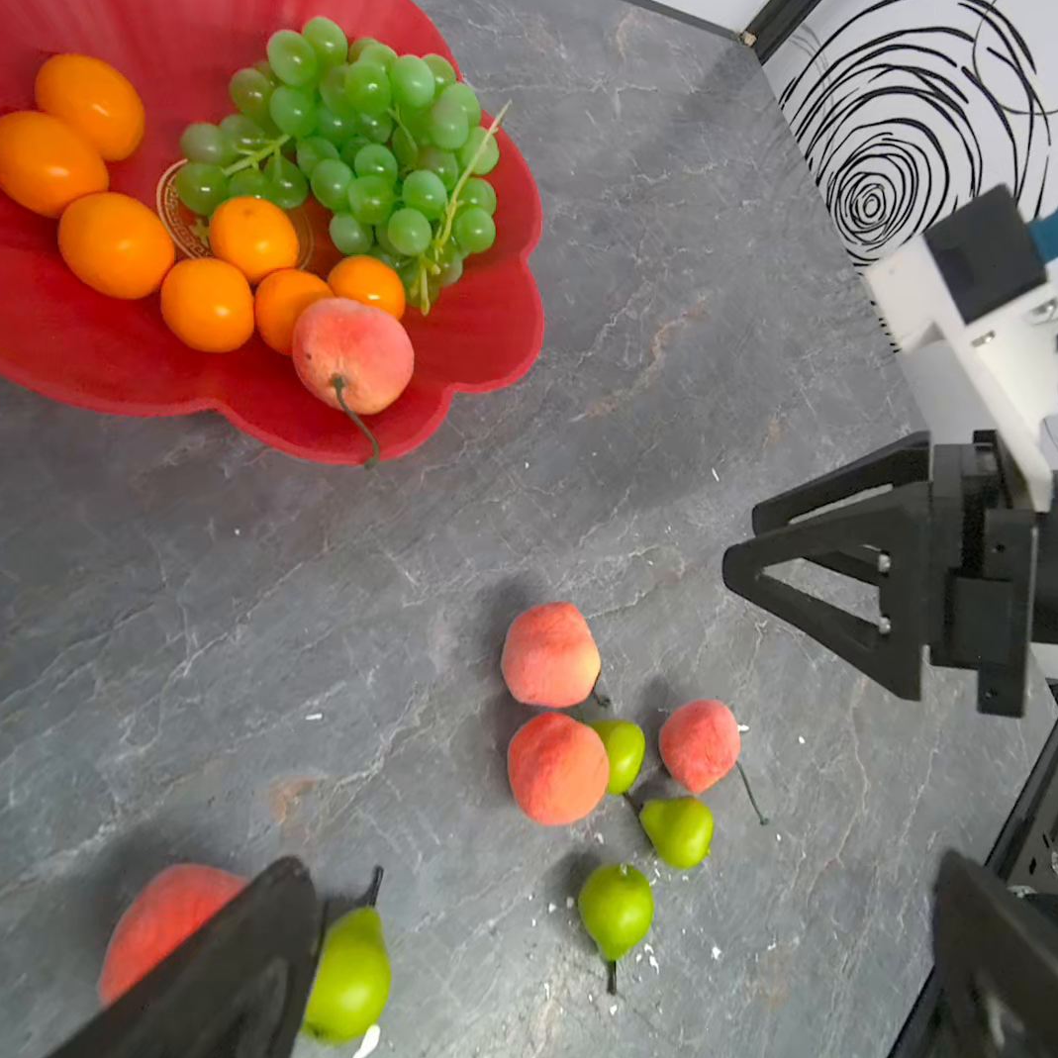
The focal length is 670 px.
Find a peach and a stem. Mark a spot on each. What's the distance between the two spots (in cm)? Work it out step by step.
Peach: pixel (550, 656), depth ≈ 27.8 cm
Stem: pixel (339, 384), depth ≈ 24.9 cm
Gap in the image plane ≈ 12.6 cm
Depth gap = 27.8 − 24.9 = 2.9 cm
Straight-line distance = √(gap in the image plane² + depth gap²) = √(12.6² + 2.9²) = 12.9 cm
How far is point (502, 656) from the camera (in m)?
0.306
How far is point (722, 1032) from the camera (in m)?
0.313
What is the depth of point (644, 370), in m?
0.430
